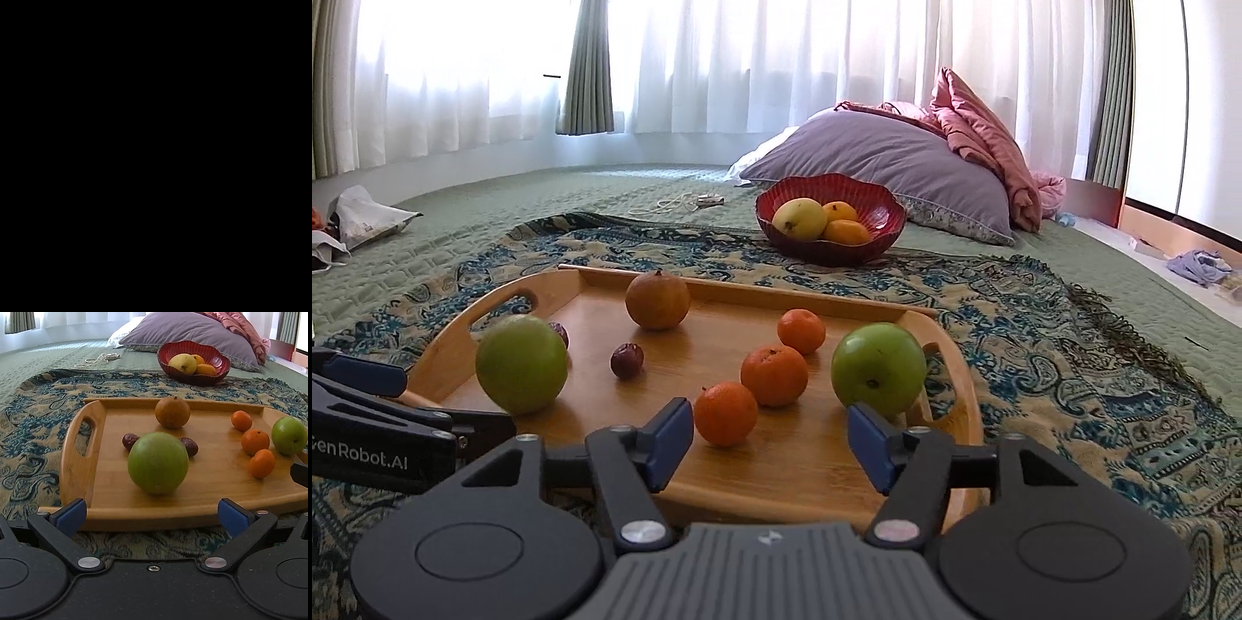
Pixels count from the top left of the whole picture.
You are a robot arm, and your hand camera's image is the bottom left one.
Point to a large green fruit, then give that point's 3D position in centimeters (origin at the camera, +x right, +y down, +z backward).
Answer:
(158, 463), at (0.4, -0.2, -18.4)

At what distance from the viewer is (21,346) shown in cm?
132.7

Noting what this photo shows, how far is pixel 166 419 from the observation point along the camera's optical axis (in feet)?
0.98

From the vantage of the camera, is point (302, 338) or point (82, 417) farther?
point (302, 338)

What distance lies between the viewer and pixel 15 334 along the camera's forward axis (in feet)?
4.01

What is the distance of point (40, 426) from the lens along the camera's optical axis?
31.3 centimetres

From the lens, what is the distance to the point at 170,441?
0.19m

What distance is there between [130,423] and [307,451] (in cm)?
28.6

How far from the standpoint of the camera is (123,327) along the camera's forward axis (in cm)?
105.6

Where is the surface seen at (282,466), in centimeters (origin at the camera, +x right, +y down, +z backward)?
(17.8, 0.5, -26.0)

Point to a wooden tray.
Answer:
[212,500]

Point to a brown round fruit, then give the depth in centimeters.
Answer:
(172,412), 29.4 centimeters

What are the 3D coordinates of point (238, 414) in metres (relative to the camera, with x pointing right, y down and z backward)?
(0.136, -0.081, -0.319)

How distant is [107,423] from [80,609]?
298 millimetres

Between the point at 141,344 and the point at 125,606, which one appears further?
the point at 141,344

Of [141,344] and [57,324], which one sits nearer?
[141,344]

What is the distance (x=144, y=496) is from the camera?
0.21 metres

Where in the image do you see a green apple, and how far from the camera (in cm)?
(289, 435), 25.6 cm

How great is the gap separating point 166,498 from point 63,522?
0.12 meters

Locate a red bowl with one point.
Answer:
(186,379)

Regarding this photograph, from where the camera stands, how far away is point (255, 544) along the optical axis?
0.229 ft

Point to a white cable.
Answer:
[99,358]

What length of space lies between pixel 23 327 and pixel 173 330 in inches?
45.40
